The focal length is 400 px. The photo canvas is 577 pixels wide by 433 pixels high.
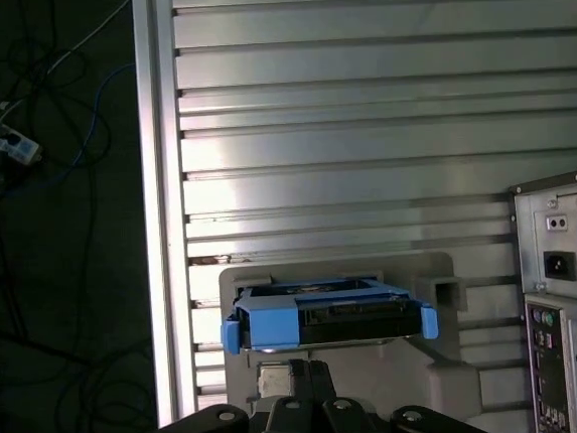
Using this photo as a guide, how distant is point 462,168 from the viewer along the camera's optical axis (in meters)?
0.387

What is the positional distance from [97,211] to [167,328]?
0.943 m

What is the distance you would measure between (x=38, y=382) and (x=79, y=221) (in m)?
0.489

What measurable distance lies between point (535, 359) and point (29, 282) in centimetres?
126.7

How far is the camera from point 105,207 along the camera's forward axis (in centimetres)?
117.8

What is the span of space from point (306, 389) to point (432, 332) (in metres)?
0.106

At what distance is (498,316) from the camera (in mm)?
379

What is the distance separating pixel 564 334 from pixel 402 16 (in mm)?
319

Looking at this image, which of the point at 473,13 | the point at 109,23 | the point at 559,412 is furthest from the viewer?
the point at 109,23

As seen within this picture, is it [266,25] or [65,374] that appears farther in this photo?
[65,374]

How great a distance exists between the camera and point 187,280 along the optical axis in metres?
0.367

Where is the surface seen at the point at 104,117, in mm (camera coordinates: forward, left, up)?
(1194, 558, 300)

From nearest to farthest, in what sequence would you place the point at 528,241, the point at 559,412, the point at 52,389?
1. the point at 559,412
2. the point at 528,241
3. the point at 52,389

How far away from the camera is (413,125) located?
1.271 feet

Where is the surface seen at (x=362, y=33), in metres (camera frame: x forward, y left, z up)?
(0.390, -0.071, 0.177)

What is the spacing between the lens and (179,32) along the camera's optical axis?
0.380 meters

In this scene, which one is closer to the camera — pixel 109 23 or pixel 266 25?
pixel 266 25

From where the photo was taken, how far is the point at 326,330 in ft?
0.710

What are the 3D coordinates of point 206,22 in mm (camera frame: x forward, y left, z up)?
(382, 78, 186)

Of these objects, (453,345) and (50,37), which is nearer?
(453,345)

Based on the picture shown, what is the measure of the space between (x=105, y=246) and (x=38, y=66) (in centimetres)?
58.1

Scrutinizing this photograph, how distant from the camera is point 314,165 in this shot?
0.380 m

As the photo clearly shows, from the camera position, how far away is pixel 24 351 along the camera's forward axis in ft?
3.728
